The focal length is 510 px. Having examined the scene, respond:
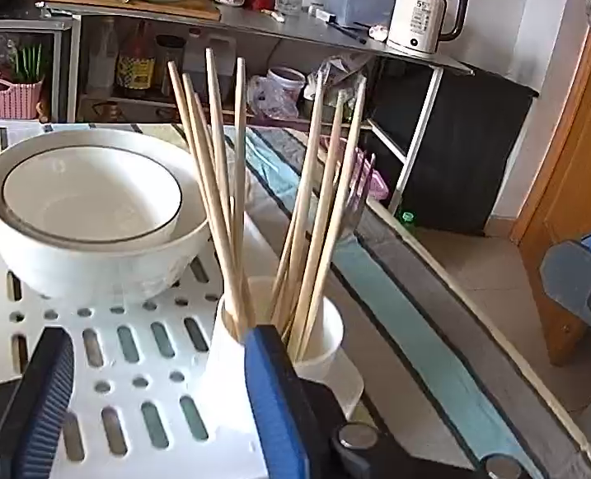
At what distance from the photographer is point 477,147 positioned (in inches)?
75.39

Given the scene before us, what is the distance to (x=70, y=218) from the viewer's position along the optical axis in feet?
1.033

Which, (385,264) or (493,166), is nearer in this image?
(385,264)

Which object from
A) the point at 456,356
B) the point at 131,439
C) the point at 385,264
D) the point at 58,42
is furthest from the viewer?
the point at 58,42

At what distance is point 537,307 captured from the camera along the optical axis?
1.825 metres

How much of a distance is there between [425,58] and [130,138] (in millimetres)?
1148

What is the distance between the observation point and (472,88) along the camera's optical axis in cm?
176.0

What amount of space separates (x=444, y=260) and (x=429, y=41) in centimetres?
89.0

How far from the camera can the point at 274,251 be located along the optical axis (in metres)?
0.405

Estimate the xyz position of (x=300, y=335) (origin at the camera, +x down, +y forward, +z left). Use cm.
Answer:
(5.3, 27.9, -0.4)

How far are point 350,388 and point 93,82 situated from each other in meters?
1.368

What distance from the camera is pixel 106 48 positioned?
1344 mm

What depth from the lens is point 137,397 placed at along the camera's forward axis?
0.881 feet

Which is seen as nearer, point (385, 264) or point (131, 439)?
point (131, 439)

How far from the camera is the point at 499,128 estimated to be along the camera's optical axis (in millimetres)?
1893

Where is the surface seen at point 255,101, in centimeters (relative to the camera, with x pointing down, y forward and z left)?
(-43.6, 157.1, 11.9)

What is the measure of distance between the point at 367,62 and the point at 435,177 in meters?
0.558

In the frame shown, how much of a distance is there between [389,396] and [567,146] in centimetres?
196.0

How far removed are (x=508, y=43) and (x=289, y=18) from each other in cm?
111.9

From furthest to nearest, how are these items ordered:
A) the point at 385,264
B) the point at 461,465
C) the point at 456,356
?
the point at 385,264 → the point at 456,356 → the point at 461,465

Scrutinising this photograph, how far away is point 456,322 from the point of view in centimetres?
42.2

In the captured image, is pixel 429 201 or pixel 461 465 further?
pixel 429 201

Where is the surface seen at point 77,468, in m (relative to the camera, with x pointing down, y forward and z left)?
(0.117, 0.218, 0.101)
